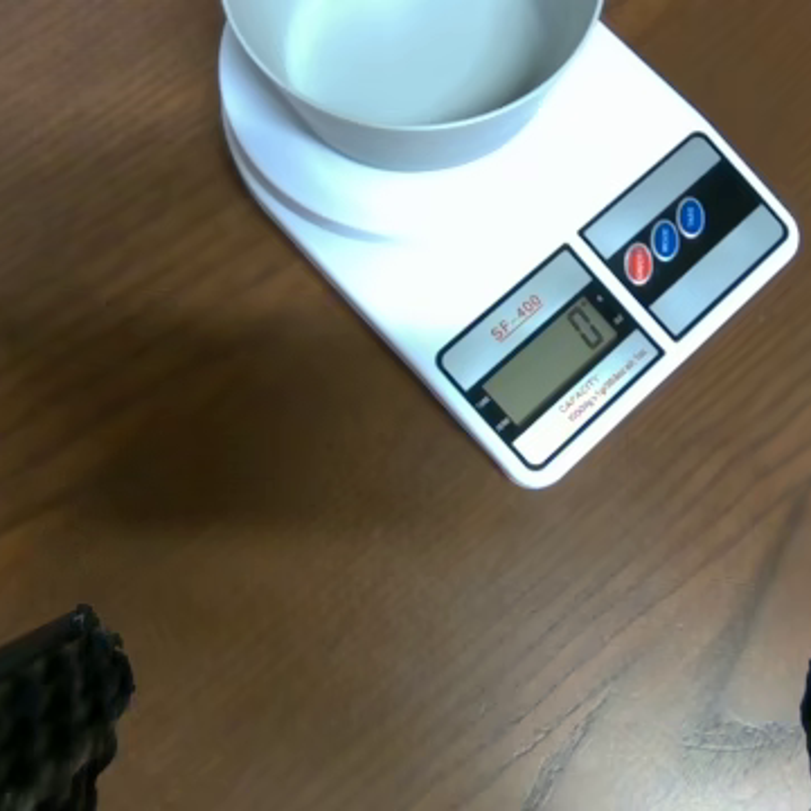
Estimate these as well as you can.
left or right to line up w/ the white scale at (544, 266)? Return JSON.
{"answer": "right"}
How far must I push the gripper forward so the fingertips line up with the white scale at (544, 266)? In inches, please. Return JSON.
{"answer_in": 7.6}
